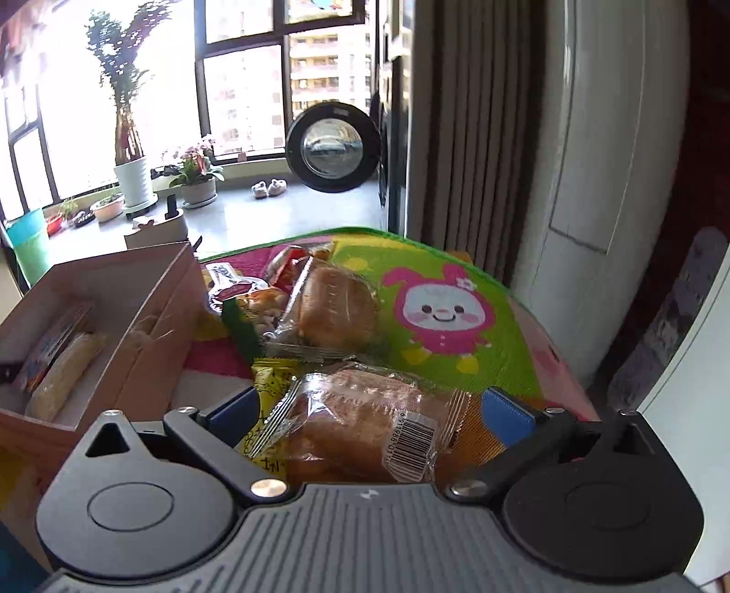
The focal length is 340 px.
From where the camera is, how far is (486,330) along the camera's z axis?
0.270 metres

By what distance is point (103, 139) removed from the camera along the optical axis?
81.97 inches

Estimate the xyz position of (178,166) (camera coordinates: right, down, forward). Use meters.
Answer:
(-1.540, -1.146, 2.251)

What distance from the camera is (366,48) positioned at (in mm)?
1930

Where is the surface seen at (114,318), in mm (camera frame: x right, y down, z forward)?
(-261, 10, 276)

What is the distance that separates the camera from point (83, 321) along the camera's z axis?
0.826 ft

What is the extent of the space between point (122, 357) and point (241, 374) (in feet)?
0.309

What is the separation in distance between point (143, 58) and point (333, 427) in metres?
3.135

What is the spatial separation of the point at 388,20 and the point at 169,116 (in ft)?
6.084

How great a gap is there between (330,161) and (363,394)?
68.65 inches

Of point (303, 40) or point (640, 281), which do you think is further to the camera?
point (303, 40)

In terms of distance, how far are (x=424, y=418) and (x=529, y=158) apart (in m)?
0.773

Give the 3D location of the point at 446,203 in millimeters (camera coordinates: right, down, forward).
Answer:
(191, -263, 806)

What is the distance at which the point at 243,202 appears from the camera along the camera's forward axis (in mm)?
2099

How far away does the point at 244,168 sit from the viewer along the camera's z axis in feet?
7.724

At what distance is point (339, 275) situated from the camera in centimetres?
25.7

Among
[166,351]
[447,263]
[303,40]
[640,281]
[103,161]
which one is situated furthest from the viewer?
[103,161]

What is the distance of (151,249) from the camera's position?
0.261m

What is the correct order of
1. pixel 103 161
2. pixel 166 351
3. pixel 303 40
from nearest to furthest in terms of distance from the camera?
pixel 166 351, pixel 303 40, pixel 103 161

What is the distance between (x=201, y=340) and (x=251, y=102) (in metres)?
2.560

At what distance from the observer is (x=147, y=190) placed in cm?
208.3

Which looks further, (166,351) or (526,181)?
(526,181)

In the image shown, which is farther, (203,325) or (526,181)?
(526,181)
